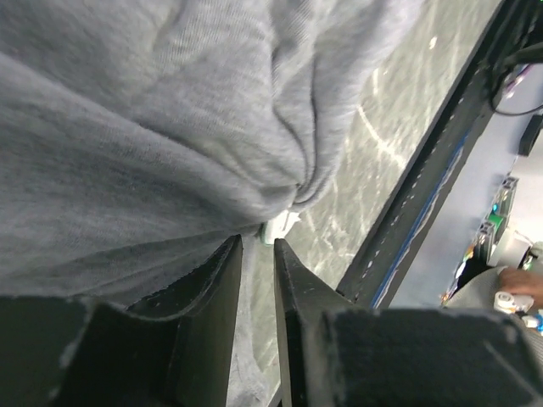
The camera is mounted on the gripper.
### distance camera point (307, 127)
12.7 centimetres

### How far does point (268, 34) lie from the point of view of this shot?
10.4 centimetres

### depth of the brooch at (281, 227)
16.8 centimetres

